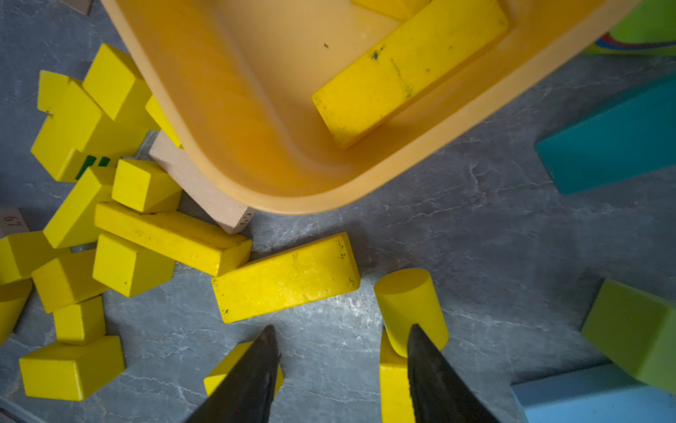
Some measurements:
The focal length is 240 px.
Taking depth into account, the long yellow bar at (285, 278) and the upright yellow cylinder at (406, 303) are 6.8 cm apart.
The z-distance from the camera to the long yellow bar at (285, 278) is 13.7 cm.
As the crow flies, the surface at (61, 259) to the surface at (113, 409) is 13.1 cm.
